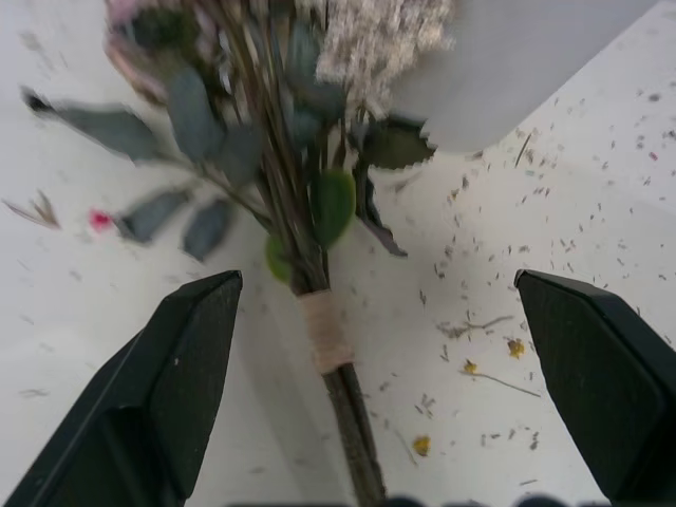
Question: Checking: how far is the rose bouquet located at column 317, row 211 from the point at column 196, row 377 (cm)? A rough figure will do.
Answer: About 7 centimeters

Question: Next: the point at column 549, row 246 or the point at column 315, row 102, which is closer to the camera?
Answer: The point at column 315, row 102

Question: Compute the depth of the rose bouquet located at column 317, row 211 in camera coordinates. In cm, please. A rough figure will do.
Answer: About 13 centimeters

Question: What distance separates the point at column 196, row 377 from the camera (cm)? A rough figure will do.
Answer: About 7 centimeters

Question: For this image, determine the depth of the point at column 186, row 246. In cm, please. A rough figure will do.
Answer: About 15 centimeters

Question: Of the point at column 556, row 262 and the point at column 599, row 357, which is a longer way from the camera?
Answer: The point at column 556, row 262

